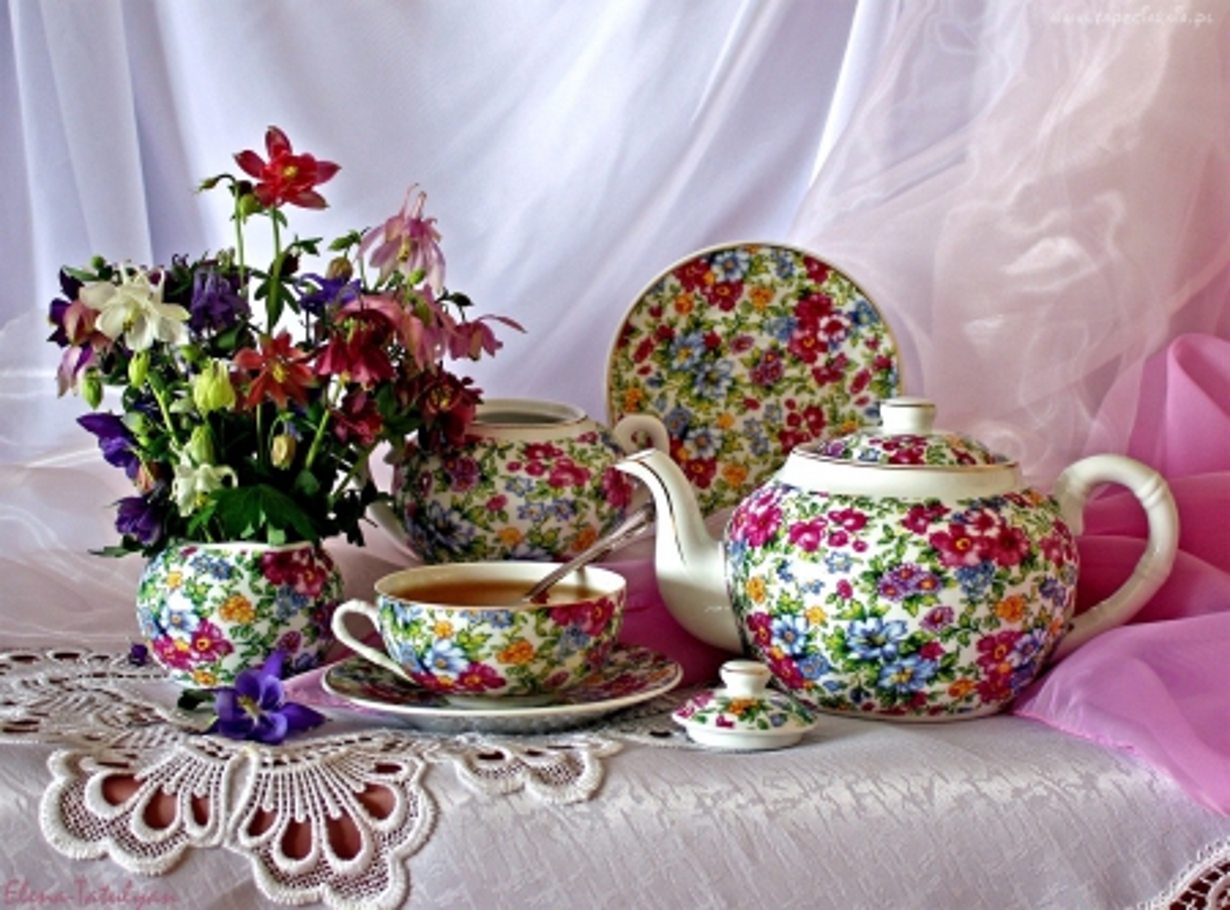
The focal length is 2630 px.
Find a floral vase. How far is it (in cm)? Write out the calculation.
Location: (236, 608)
Edges: (138, 618), (340, 597)
Size in the image = sqrt((340 - 138)**2 + (618 - 597)**2) = 203 px
Actual size ~ 8.9 cm
Distance from the camera = focal length * actual size / size in the image = 2630 * 8.9 / 203 = 115.3 cm
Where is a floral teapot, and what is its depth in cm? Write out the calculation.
Location: (900, 569)
Edges: (660, 569), (1168, 569)
Size in the image = 1168 - 660 = 508 px
Actual size ~ 21.7 cm
Distance from the camera = focal length * actual size / size in the image = 2630 * 21.7 / 508 = 112.3 cm
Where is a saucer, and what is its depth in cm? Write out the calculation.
Location: (558, 714)
Edges: (326, 690), (679, 681)
Size in the image = sqrt((679 - 326)**2 + (690 - 681)**2) = 353 px
Actual size ~ 15.2 cm
Distance from the camera = focal length * actual size / size in the image = 2630 * 15.2 / 353 = 113.2 cm
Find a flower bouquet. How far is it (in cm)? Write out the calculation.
Location: (263, 408)
Edges: (176, 676), (334, 168)
Size in the image = sqrt((334 - 176)**2 + (676 - 168)**2) = 532 px
Actual size ~ 23.5 cm
Distance from the camera = focal length * actual size / size in the image = 2630 * 23.5 / 532 = 116.2 cm
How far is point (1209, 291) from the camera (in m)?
1.386
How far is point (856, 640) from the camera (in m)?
1.111
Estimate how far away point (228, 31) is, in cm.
147.0
